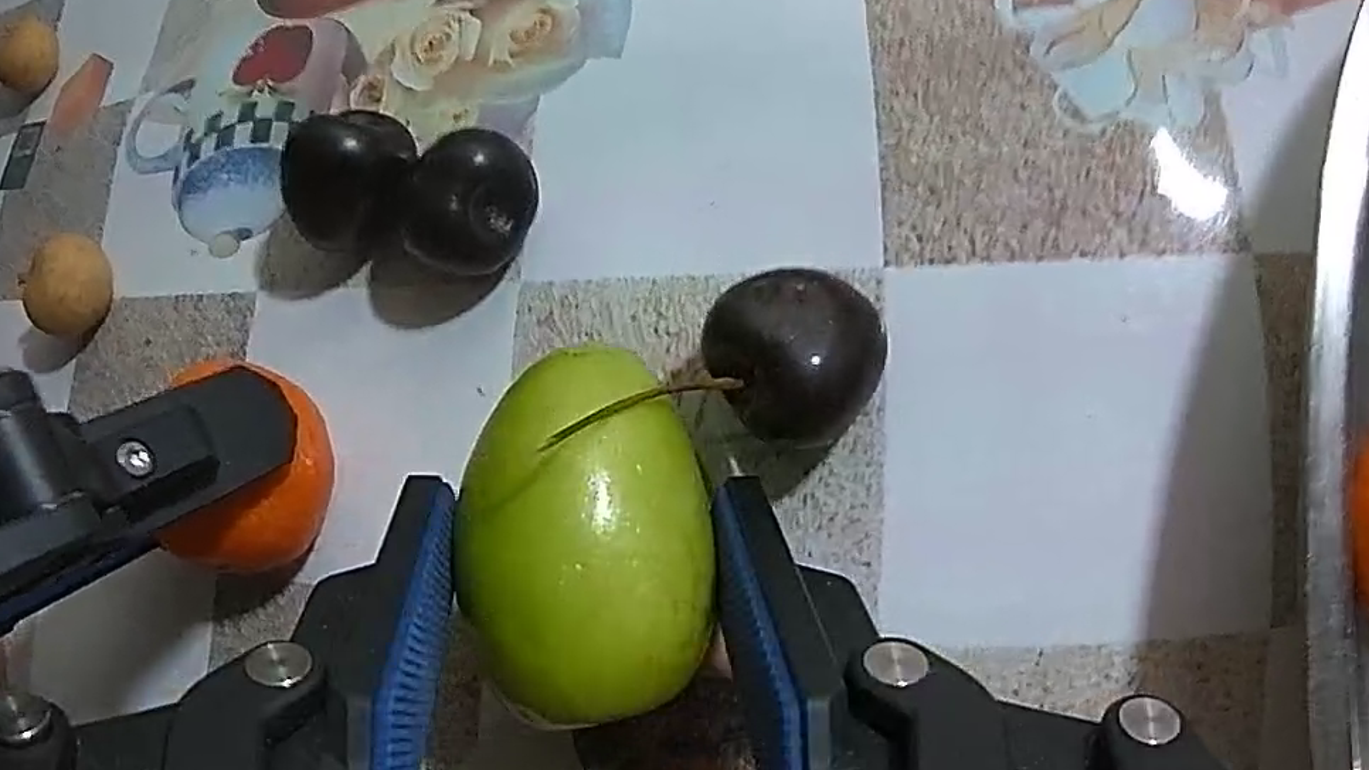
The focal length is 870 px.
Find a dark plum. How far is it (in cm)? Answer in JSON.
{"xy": [792, 353], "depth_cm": 12.0}
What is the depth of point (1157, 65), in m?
0.129
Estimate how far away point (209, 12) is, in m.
0.232
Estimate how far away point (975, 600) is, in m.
0.117
